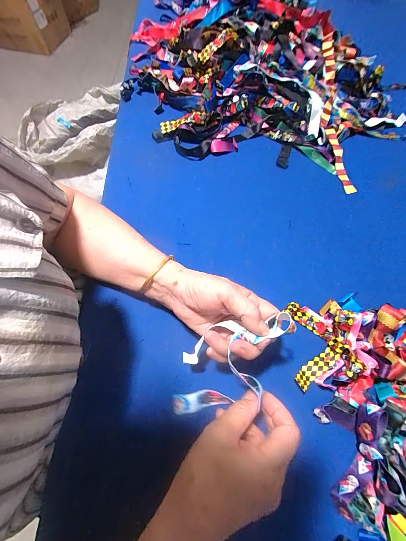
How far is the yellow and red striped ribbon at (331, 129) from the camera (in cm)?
50.5
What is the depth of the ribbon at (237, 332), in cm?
26.8
